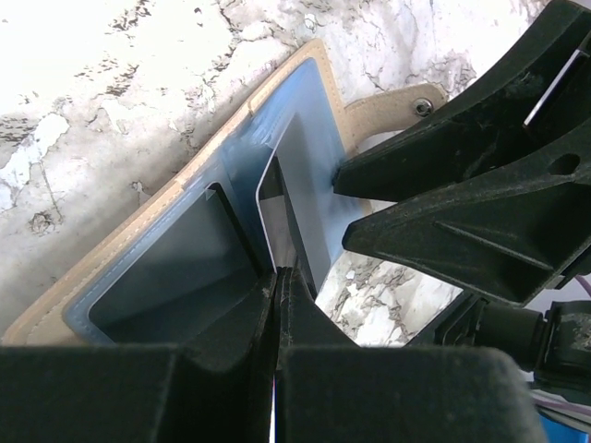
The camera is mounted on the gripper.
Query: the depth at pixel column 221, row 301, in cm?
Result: 14
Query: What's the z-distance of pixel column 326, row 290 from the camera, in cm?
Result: 22
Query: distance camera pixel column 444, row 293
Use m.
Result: 0.36
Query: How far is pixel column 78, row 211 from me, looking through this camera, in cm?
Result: 12
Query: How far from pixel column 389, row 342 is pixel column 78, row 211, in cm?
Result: 24
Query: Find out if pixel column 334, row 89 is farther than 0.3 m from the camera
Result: no
